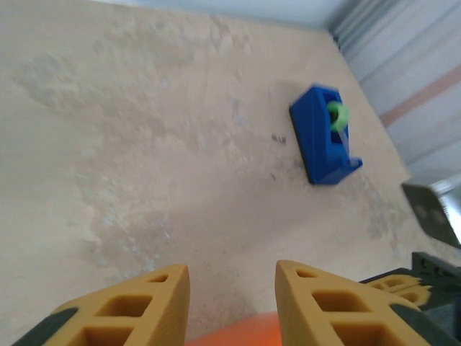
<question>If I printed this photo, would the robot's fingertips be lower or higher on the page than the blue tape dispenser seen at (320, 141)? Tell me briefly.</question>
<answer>The robot's fingertips are lower in the photo.</answer>
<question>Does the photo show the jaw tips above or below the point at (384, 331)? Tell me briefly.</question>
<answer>In the photo, the jaw tips are above the point at (384, 331).</answer>
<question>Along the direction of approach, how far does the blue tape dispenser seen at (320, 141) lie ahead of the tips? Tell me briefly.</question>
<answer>Around 34.2 centimetres forward.</answer>
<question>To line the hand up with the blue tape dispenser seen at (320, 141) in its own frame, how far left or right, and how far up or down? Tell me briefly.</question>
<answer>Move the gripper 14.1 centimetres right and 7.7 centimetres down.</answer>
